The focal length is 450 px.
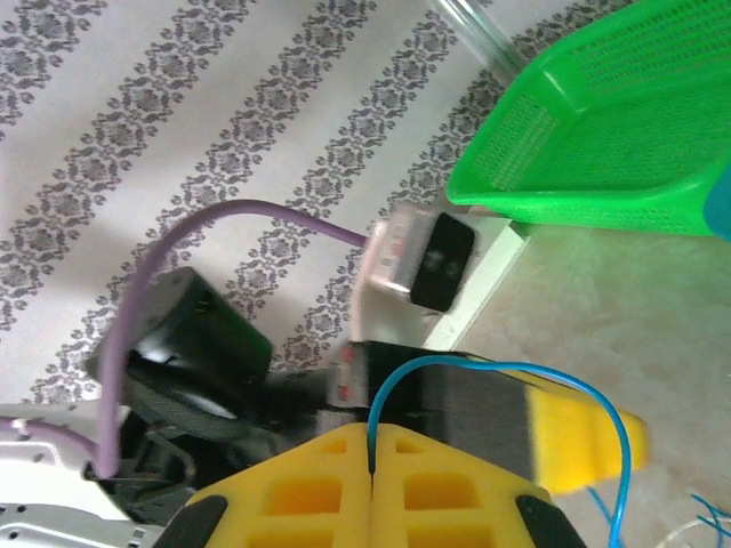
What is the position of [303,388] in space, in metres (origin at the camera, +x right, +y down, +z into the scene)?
(-0.030, 0.053, 0.216)

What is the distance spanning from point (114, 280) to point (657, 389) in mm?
661

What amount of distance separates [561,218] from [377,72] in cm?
39.5

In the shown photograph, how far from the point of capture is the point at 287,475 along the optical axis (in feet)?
0.231

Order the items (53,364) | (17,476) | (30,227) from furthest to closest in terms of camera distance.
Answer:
(53,364)
(30,227)
(17,476)

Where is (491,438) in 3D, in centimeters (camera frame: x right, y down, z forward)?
(4.2, 5.4, 15.0)

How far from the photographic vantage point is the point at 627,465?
139 mm

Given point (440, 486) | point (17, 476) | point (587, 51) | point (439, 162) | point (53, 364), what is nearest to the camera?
point (440, 486)

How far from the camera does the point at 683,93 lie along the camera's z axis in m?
0.483

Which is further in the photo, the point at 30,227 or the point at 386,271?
the point at 30,227

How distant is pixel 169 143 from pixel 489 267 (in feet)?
1.547

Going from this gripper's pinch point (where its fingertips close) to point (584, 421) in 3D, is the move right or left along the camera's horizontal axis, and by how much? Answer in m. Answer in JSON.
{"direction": "right", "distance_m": 0.070}

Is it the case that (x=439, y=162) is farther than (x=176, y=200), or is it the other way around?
(x=439, y=162)

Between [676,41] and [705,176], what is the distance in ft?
0.913

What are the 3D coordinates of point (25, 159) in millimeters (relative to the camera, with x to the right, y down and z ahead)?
(-444, -156, 580)

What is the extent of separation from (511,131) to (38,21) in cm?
62.5

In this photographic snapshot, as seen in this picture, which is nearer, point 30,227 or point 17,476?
point 17,476

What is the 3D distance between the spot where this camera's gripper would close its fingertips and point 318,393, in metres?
0.118

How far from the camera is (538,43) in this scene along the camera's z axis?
0.704 metres

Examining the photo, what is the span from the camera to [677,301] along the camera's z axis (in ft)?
1.179

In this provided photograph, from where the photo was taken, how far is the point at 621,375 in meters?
0.362

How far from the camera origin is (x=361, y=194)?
739 millimetres

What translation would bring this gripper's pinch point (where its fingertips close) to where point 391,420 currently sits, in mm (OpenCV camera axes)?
(9, 17, 73)

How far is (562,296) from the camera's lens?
462 millimetres

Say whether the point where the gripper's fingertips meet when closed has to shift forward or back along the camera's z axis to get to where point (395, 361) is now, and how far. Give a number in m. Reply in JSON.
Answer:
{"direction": "forward", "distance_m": 0.077}

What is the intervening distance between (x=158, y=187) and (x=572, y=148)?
0.574 m

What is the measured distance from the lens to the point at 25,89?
567 mm
